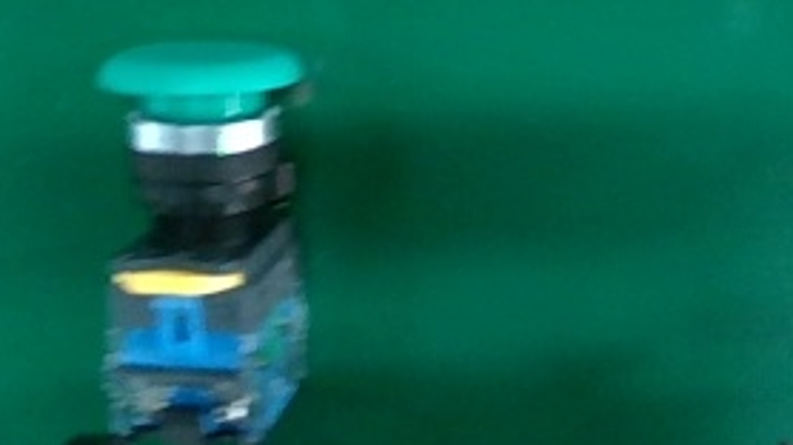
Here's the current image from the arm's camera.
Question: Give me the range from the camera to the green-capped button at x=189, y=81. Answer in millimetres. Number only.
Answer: 218

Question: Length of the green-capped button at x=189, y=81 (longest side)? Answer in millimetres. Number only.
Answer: 42

